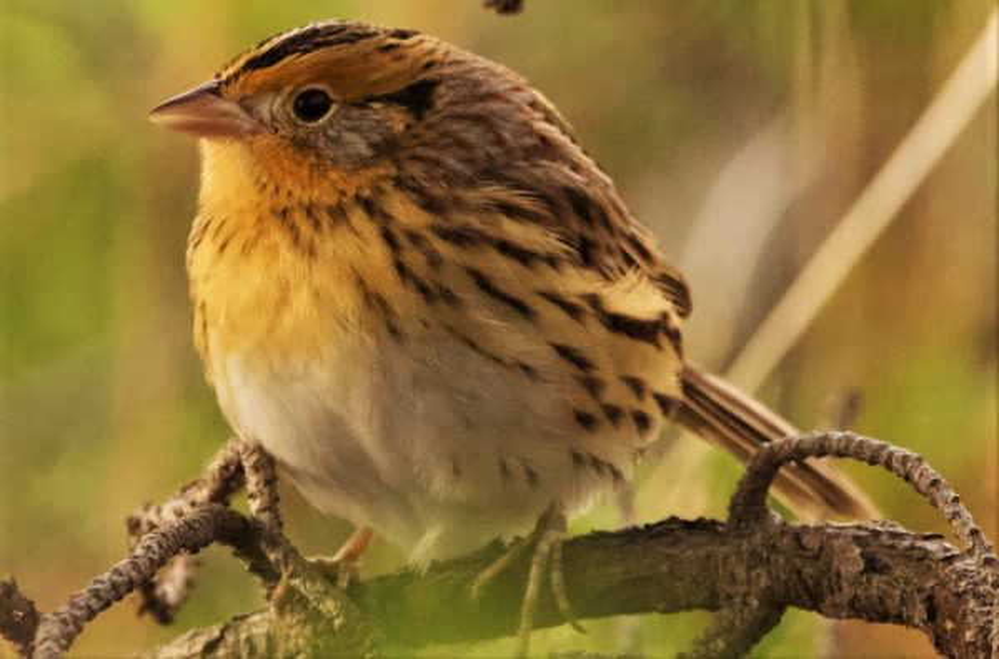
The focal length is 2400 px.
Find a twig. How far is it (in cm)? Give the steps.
Position in the image: (866, 453)
Endpoints: (750, 463), (969, 513)
Size in the image = sqrt((969 - 750)^2 + (513 - 463)^2) = 225 px
Real size: about 2.1 cm
Depth = focal length * real size / size in the image = 2400 * 2.1 / 225 = 22.4 cm
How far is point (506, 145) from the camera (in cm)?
26.5
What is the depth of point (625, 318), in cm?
26.3
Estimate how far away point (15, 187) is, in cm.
25.9
